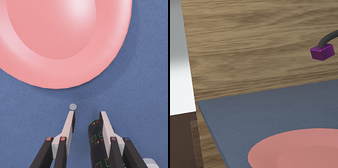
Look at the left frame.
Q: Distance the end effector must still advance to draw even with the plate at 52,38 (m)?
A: 0.06 m.
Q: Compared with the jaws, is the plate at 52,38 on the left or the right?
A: Left.
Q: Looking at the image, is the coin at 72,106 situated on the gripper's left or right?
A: Left.
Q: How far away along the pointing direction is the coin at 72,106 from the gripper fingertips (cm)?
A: 7 cm.
